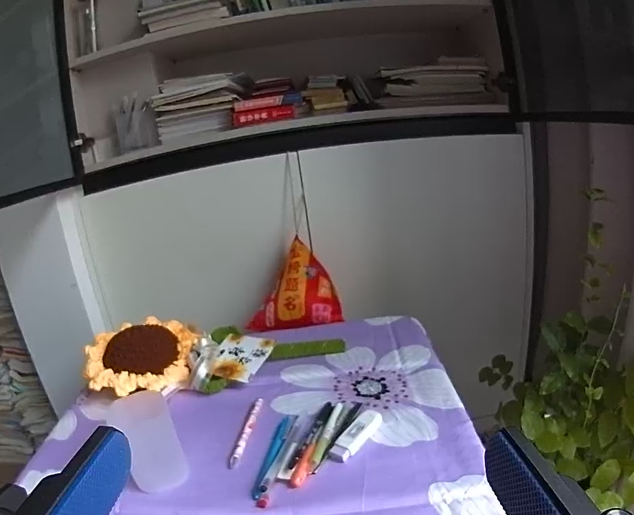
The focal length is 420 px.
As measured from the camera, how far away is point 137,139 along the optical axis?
0.88 metres

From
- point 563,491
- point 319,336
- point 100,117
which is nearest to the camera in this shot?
point 563,491

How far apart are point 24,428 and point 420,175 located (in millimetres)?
1388

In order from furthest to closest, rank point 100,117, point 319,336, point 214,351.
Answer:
1. point 100,117
2. point 319,336
3. point 214,351

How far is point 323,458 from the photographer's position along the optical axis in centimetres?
41.8

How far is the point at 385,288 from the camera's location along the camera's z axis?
95.3cm

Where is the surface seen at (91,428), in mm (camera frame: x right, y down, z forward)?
(-325, 239, 510)

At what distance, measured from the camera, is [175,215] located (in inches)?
35.06

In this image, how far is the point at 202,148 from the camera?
0.88 meters

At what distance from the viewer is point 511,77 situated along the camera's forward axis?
2.749ft

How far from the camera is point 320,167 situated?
87.8 centimetres

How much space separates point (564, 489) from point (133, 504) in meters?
0.45

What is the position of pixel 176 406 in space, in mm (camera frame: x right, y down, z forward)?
(-200, 209, 550)

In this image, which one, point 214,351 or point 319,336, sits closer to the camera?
point 214,351

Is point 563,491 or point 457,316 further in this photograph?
point 457,316

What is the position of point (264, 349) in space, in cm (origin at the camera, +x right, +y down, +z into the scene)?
(-8.0, 14.1, 63.4)

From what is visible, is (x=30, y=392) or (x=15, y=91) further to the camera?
(x=30, y=392)

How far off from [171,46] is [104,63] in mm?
168

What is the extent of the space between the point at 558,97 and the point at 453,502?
31.70 inches

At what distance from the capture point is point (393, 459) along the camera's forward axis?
40.9 centimetres

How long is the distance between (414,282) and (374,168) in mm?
274

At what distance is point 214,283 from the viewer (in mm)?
934

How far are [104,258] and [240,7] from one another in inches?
27.38
